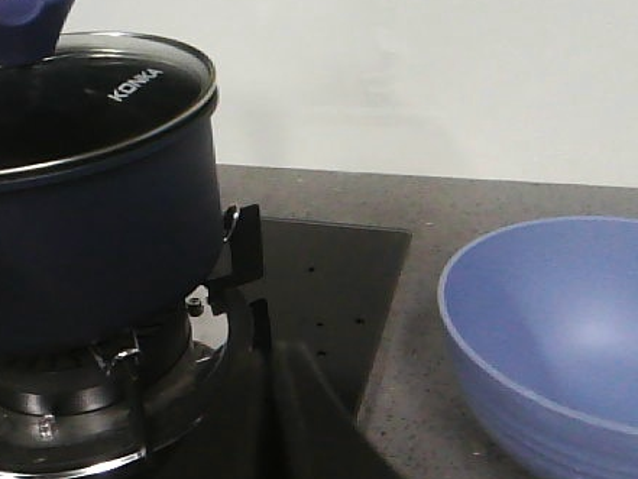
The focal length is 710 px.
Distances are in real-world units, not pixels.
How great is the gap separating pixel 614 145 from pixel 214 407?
519 millimetres

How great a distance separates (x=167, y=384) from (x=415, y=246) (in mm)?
205

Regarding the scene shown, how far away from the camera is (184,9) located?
1.838 ft

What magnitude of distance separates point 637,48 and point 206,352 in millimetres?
367

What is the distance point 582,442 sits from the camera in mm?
249

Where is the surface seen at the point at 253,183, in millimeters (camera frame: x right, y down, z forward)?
(-55, -47, 590)

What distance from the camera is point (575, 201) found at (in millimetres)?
530

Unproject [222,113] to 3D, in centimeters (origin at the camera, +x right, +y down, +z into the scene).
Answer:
(-8.3, -10.8, 60.1)

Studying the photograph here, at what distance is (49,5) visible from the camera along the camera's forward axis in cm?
28.7

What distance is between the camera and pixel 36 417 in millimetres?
335

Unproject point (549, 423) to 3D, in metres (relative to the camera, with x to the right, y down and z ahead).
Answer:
(0.078, 0.062, 0.252)

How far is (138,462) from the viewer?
0.320 m

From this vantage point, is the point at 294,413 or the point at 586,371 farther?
the point at 586,371

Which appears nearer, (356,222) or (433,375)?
(433,375)

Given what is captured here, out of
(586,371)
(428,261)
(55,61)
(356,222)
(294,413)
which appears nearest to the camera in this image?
(294,413)

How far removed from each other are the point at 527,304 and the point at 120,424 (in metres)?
0.204

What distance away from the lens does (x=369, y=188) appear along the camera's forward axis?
0.566 meters

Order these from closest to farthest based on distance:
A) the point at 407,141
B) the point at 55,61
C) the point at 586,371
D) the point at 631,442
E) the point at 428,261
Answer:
the point at 631,442, the point at 55,61, the point at 586,371, the point at 428,261, the point at 407,141

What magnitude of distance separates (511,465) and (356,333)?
4.28 inches

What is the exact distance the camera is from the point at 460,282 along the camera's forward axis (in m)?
0.327

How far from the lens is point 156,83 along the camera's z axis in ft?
1.010

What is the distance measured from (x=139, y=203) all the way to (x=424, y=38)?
0.326 m

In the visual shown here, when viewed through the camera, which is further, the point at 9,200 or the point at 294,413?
the point at 9,200
